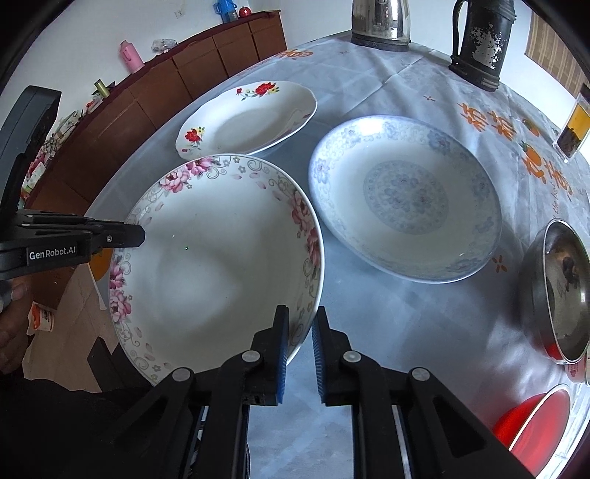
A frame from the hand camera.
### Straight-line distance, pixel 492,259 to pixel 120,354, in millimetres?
roughly 379 millimetres

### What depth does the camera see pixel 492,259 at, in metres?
roughly 0.15 metres

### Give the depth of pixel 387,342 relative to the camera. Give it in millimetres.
roughly 145 millimetres

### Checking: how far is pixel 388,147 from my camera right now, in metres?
roughly 0.20 metres

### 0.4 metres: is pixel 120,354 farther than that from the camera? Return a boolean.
false

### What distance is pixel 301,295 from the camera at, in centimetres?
roughly 13 centimetres

